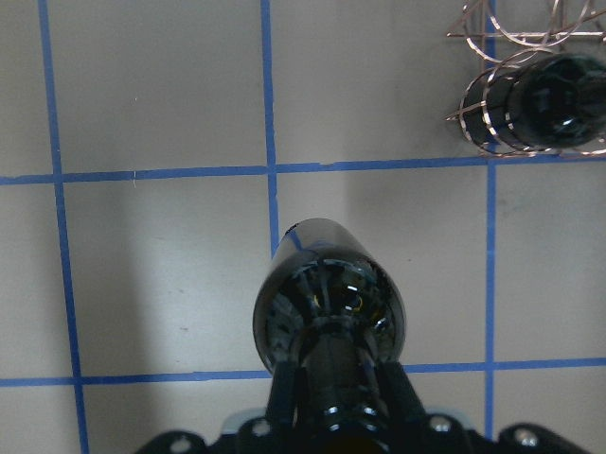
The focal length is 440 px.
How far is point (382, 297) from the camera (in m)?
0.192
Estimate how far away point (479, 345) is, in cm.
50.6
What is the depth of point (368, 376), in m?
0.137
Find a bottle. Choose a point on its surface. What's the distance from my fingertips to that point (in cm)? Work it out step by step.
Where the fingertips would meet: at (338, 388), depth ≈ 16.0 cm
Bottle: at (545, 104), depth ≈ 31.4 cm
Ahead = object depth − fingertip depth = 31.4 − 16.0 = 15.4 cm
Right of the fingertips ≈ 16.0 cm
Down from the fingertips ≈ -14.6 cm
Distance = √(ahead² + right² + down²) = √(15.4² + 16.0² + (-14.6)²) = 26.6 cm
